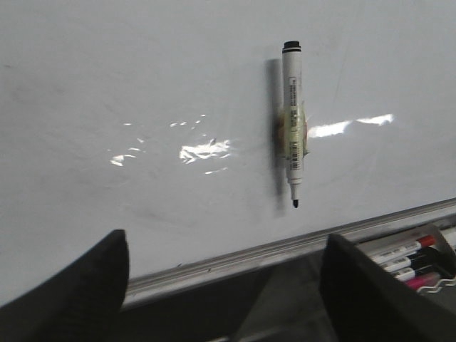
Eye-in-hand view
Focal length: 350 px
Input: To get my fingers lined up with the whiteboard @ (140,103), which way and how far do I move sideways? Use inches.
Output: left: 2.4 inches
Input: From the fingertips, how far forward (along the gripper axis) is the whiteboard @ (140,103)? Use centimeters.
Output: 15.1 centimeters
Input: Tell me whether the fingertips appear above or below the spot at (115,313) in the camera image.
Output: above
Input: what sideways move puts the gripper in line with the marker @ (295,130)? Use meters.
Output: right: 0.056 meters
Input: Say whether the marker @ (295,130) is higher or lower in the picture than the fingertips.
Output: higher
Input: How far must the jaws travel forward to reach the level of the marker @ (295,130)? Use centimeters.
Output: 17.0 centimeters
